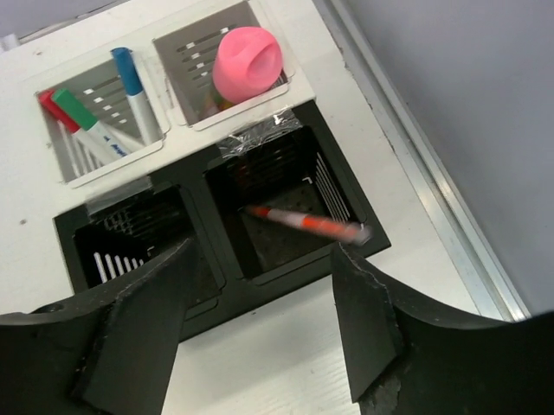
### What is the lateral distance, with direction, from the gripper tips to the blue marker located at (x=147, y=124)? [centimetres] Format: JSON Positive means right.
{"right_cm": -9.5}

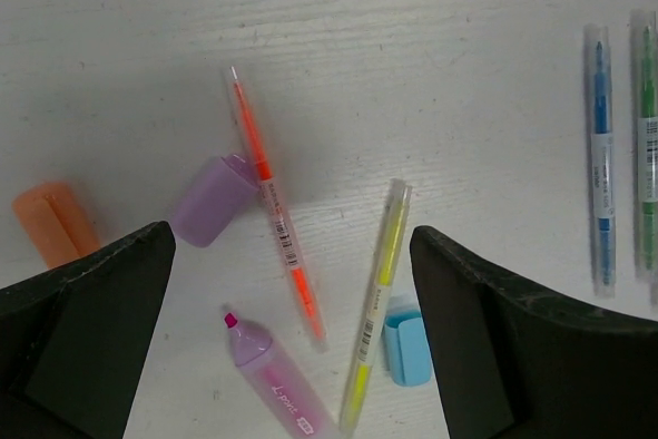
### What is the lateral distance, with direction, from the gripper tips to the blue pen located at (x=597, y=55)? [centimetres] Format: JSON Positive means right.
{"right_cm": 15.4}

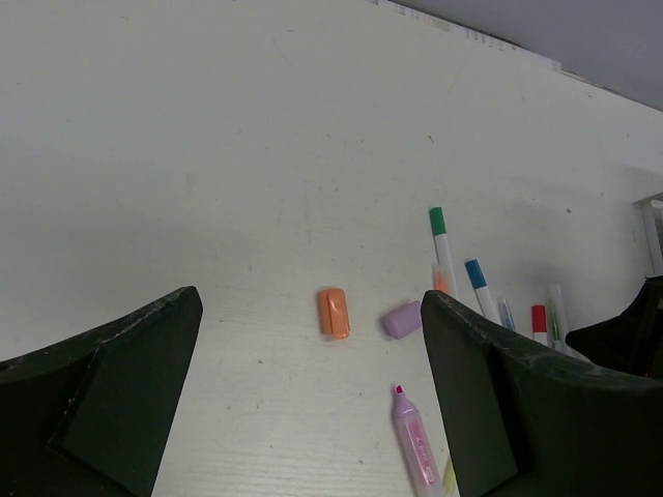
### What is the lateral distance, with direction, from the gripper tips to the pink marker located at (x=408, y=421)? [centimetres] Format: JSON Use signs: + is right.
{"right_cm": 8.0}

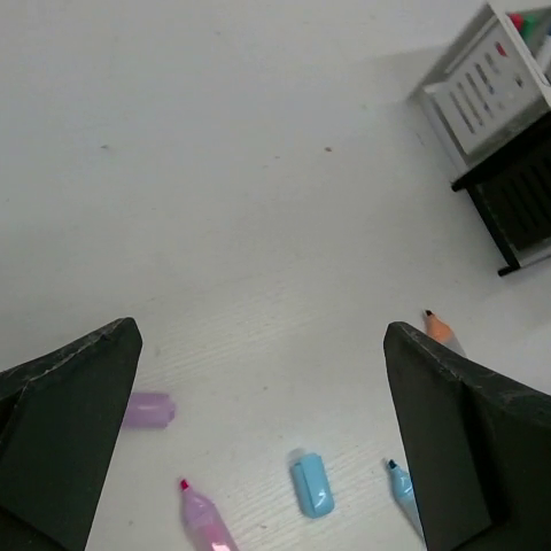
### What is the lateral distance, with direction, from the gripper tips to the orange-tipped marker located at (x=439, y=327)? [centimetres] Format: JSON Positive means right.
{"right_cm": 15.1}

